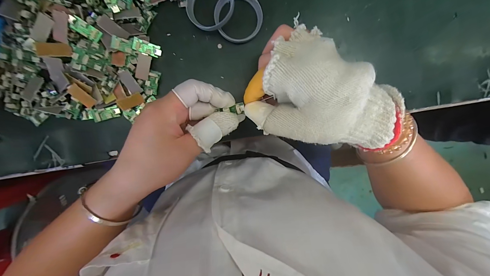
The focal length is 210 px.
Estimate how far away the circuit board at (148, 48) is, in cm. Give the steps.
Edge pixels: (131, 42), (161, 54)
Real size ≈ 4.0 cm
Size in pixels = √((161 − 131)² + (54 − 42)²) = 32 px
Depth = focal length × real size ÷ size in pixels = 210 × 4.0 ÷ 32 = 26.2 cm
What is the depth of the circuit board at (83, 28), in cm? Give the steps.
Edge pixels: (68, 19), (100, 38)
Real size ≈ 4.2 cm
Size in pixels = √((100 − 68)² + (38 − 19)²) = 37 px
Depth = focal length × real size ÷ size in pixels = 210 × 4.2 ÷ 37 = 23.8 cm
